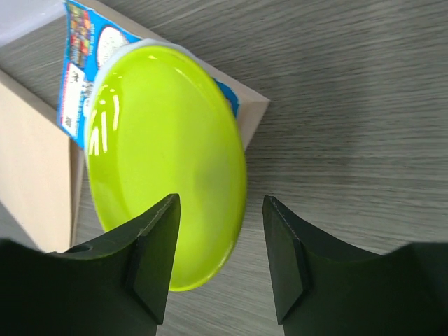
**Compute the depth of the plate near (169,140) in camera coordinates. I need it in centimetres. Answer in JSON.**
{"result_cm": 17.5}

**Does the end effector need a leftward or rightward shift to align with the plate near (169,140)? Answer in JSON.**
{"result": "left"}

